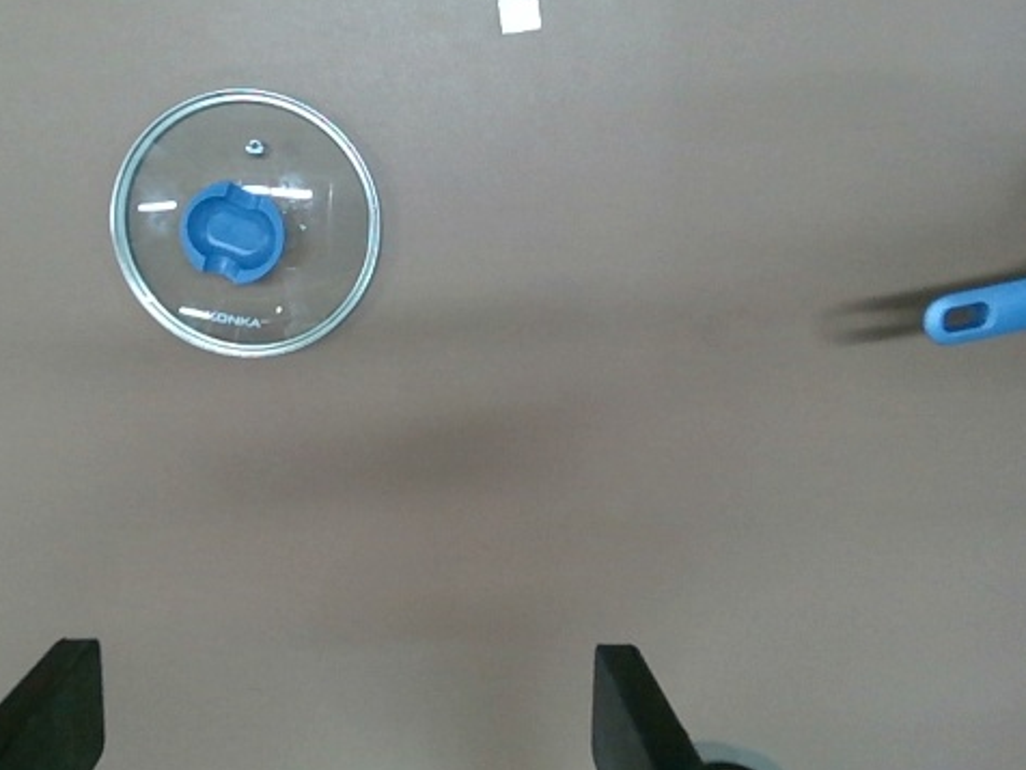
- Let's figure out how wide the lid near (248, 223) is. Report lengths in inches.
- 6.8 in
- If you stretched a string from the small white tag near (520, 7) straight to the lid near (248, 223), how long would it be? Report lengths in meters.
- 0.213 m
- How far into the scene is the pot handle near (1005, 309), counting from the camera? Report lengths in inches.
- 18.3 in
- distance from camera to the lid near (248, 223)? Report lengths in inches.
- 19.6 in
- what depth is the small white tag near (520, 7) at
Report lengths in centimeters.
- 51.2 cm
